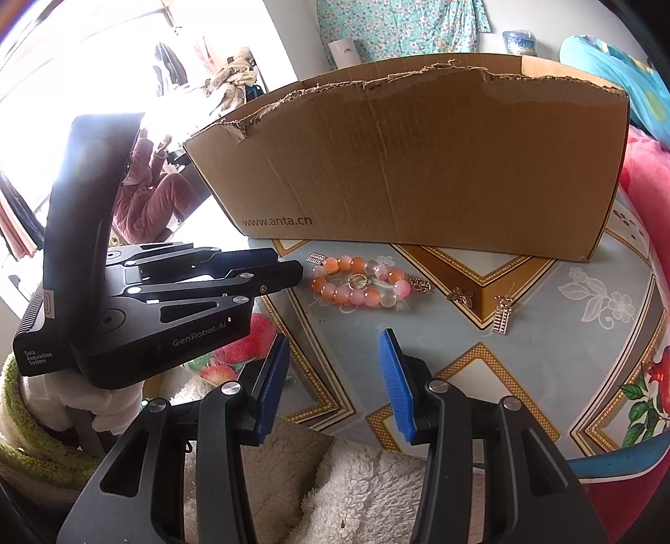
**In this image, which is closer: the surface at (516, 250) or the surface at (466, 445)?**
The surface at (466, 445), it seems.

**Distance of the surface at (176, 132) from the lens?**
It's roughly 1928 millimetres from the lens.

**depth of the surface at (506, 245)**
Roughly 132 millimetres from the viewpoint.

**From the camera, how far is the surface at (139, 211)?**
That's 1056 millimetres.

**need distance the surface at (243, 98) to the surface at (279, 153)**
Best guess: 2075 millimetres.

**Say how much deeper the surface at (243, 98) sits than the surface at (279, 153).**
The surface at (243, 98) sits 1444 millimetres further back.

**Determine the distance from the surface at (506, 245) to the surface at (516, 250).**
Around 8 millimetres.

